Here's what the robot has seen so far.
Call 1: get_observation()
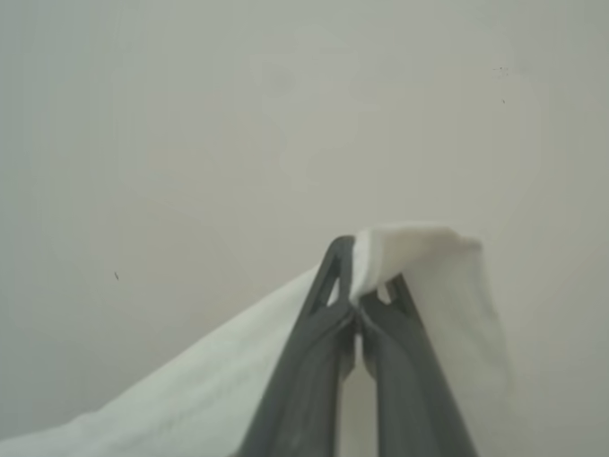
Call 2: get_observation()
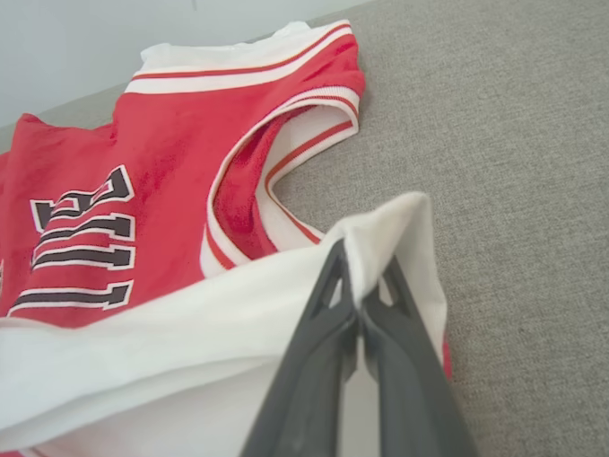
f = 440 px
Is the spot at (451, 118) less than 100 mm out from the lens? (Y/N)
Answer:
N.
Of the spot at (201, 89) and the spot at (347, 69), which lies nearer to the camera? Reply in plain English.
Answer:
The spot at (347, 69).
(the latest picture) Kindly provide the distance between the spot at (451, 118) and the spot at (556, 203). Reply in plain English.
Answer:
I get 71 mm.
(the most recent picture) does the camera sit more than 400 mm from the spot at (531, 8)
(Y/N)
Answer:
N.
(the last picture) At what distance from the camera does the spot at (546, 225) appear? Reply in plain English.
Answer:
152 mm, roughly.
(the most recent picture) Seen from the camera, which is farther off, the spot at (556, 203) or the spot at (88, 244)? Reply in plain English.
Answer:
The more distant is the spot at (88, 244).
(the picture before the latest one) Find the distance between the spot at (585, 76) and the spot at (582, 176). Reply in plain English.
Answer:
approx 81 mm
